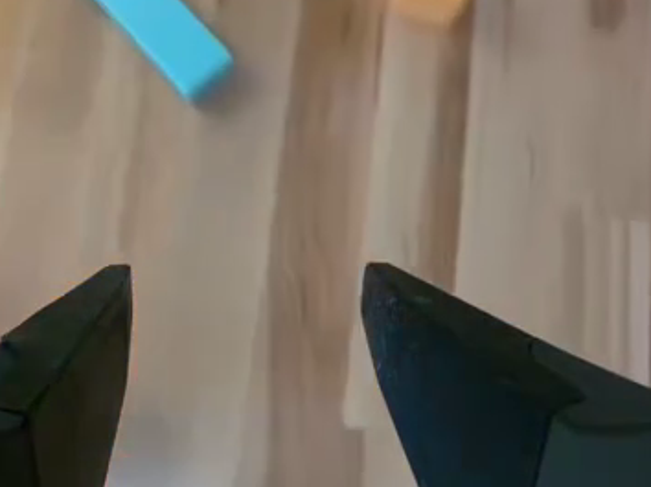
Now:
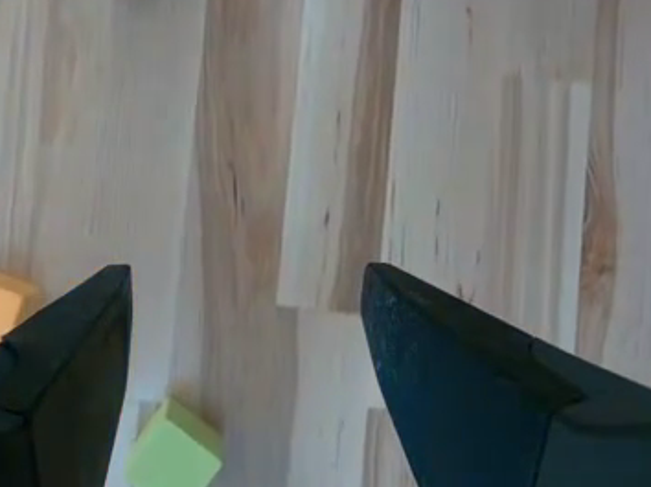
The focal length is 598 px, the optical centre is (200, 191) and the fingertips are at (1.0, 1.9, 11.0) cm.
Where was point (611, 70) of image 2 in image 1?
out of view
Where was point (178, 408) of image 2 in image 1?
out of view
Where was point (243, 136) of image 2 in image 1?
[313, 255]
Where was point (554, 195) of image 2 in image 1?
[618, 331]
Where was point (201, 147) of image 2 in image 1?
[274, 264]
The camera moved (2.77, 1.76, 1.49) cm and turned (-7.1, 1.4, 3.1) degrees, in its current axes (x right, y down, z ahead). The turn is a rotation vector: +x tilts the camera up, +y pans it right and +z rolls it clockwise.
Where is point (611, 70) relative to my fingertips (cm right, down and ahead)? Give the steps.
In image 1: out of view, so can't triangulate
Depth by eye: about 26.8 cm
Right of the camera: about 18.7 cm
Down from the camera: about -5.5 cm
Offset = (right, down, depth) - fingertips = (18.7, -5.5, 26.8) - (1.0, 1.9, 11.0) = (17.7, -7.4, 15.8) cm
If I closed now, would that point be between the fingertips? no
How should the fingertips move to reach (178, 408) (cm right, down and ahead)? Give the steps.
In image 1: out of view, so can't triangulate
Depth by eye: about 25.4 cm
Right of the camera = (x - centre x) * depth / focal length = (178 - 200) * 25.4 / 598 = -0.9 cm
Down from the camera = (y - centre y) * depth / focal length = (408 - 191) * 25.4 / 598 = 9.2 cm
Offset = (right, down, depth) - fingertips = (-0.9, 9.2, 25.4) - (1.0, 1.9, 11.0) = (-1.9, 7.3, 14.4) cm
If I closed now, would that point be between the fingertips? no
